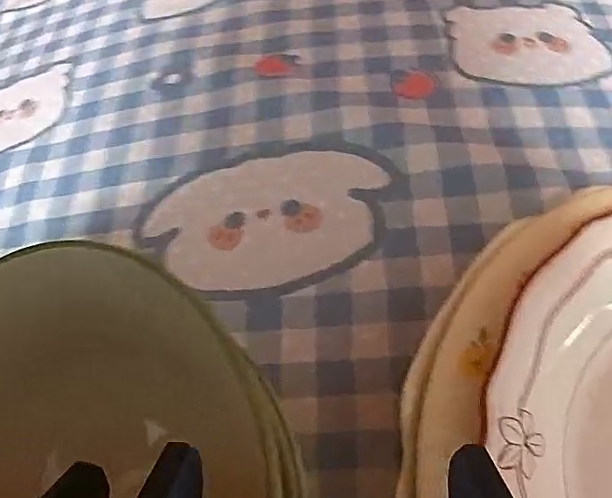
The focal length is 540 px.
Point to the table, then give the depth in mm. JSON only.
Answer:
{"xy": [327, 87], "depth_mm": 270}

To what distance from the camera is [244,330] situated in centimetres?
21.3

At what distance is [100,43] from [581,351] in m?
0.339

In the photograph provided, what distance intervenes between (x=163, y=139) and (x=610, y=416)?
0.240 metres

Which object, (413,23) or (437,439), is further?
(413,23)

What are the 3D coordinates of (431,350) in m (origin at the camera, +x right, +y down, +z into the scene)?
(0.038, 0.031, 0.160)

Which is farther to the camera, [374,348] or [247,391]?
[374,348]

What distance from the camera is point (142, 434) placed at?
0.484ft

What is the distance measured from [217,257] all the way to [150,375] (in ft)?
0.305

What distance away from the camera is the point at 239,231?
23.6cm

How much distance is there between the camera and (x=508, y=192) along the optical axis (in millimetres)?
223

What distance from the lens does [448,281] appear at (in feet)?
0.684

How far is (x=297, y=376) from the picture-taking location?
0.200 m

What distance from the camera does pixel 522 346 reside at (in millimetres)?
143

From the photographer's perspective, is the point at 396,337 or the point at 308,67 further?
the point at 308,67

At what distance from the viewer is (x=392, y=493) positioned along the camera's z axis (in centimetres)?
17.3

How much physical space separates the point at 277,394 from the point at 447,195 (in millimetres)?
110

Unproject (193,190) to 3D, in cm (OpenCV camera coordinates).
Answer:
(-5.3, -2.8, 25.2)
